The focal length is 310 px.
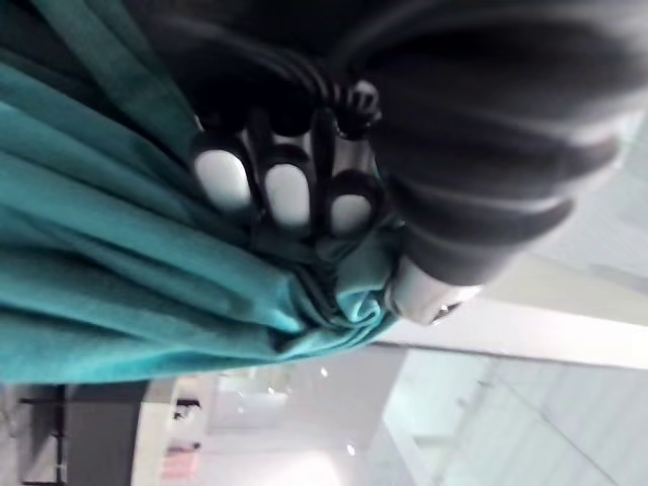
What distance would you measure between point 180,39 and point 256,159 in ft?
0.31

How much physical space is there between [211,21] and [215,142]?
0.266ft

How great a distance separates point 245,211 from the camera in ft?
0.36

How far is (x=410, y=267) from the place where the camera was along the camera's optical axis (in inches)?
3.87

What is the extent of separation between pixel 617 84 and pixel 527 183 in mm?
19

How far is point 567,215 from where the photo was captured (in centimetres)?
6.9

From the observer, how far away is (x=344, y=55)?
0.08 m

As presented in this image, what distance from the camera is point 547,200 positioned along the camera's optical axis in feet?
0.21

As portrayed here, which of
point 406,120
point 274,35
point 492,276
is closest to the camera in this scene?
point 406,120

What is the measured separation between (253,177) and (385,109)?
0.05m

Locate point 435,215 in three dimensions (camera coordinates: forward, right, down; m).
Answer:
(0.075, 0.025, -0.009)

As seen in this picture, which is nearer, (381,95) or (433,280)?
(381,95)

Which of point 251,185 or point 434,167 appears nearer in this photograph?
point 434,167

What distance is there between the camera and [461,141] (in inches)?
2.37

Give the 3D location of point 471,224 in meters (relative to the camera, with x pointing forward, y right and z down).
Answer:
(0.073, 0.032, -0.007)

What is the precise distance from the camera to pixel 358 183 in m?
0.09

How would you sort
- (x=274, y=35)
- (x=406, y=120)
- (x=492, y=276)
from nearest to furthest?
1. (x=406, y=120)
2. (x=492, y=276)
3. (x=274, y=35)

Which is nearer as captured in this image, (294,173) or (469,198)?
(469,198)

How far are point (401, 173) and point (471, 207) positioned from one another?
17mm

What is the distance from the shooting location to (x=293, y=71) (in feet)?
0.47

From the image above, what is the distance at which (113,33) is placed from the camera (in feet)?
0.48

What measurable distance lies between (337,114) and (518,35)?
0.363 ft

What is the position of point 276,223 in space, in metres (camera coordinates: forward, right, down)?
(0.114, -0.021, -0.011)
